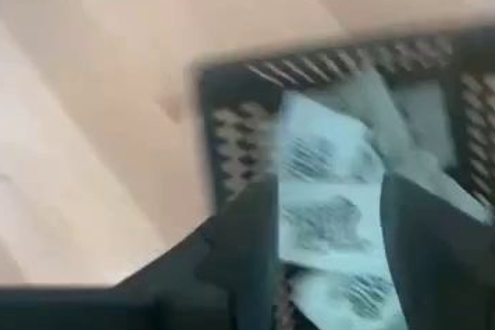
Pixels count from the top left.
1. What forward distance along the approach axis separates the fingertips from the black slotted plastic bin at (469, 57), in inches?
2.9
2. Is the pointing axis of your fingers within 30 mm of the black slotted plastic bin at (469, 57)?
no
